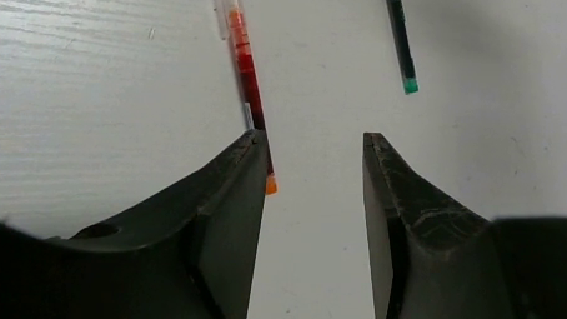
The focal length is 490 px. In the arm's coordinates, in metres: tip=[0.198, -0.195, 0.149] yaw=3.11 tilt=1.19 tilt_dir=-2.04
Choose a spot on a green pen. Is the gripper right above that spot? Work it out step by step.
Green pen: pixel (397, 26)
Going straight down, the gripper lands at: (120, 141)
Gap right in the picture ≈ 0.213 m
Gap up in the picture ≈ 0.093 m
Picture right, in the arm's axes = (cos(yaw), sin(yaw)) = (cos(3.11), sin(3.11)) = (-1.000, 0.032)
Picture up, in the arm's axes = (-sin(yaw), cos(yaw)) = (-0.032, -1.000)
Move = gap right × picture right + gap up × picture up = 0.213 × (-1.000, 0.032) + 0.093 × (-0.032, -1.000) = (-0.216, -0.086) m
Goal = tip + move = (0.198, -0.195) + (-0.216, -0.086) = (-0.018, -0.281) m
Length of the move = √((-0.216)² + (-0.086)²) = 0.232 m
Lined up (within 0.02 m)? 0.232 ≥ 0.02, so no
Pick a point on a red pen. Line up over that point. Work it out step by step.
Red pen: pixel (242, 50)
Going straight down, the gripper lands at: (120, 141)
Gap right in the picture ≈ 0.065 m
Gap up in the picture ≈ 0.054 m
Picture right, in the arm's axes = (cos(yaw), sin(yaw)) = (cos(3.11), sin(3.11)) = (-1.000, 0.032)
Picture up, in the arm's axes = (-sin(yaw), cos(yaw)) = (-0.032, -1.000)
Move = gap right × picture right + gap up × picture up = 0.065 × (-1.000, 0.032) + 0.054 × (-0.032, -1.000) = (-0.067, -0.052) m
Goal = tip + move = (0.198, -0.195) + (-0.067, -0.052) = (0.131, -0.247) m
Length of the move = √((-0.067)² + (-0.052)²) = 0.085 m
Already lined up (within 0.02 m)? 0.085 ≥ 0.02, so no
